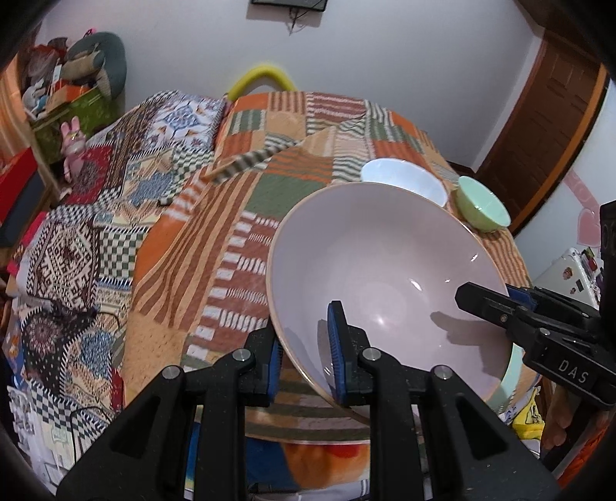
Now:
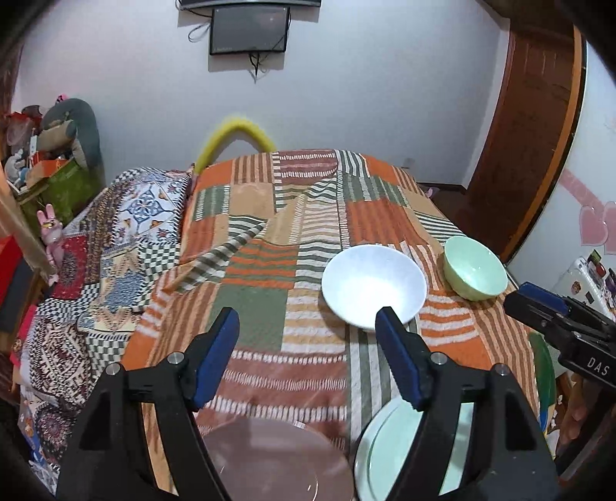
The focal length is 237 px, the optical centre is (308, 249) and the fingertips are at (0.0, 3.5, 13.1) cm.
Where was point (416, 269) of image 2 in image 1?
[438, 182]
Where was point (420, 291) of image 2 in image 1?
[442, 198]
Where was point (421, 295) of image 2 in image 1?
[443, 200]
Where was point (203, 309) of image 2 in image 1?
[245, 189]
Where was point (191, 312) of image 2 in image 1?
[231, 193]
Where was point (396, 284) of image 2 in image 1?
[423, 187]
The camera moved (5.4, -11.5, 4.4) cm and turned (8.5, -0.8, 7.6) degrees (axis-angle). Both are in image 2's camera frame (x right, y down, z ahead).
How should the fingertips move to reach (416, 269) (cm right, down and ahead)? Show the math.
Match in image 1: (438, 182)
Lens distortion: too large to triangulate
Depth by eye ≈ 31.2 cm
Right of the camera ≈ 15.3 cm
Down from the camera ≈ 2.8 cm
From the fingertips = (right, down, depth) - fingertips = (15.3, 2.8, 31.2) - (0.0, 3.5, 13.1) = (15.3, -0.7, 18.1) cm
Between the fingers? no
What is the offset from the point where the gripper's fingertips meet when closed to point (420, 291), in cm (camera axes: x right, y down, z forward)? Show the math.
Match in image 1: (442, 198)
Lens distortion: too large to triangulate
Depth by eye ≈ 28.7 cm
Right of the camera ≈ 14.9 cm
Down from the camera ≈ 5.6 cm
From the fingertips = (right, down, depth) - fingertips = (14.9, 5.6, 28.7) - (0.0, 3.5, 13.1) = (14.9, 2.1, 15.6) cm
Between the fingers? no
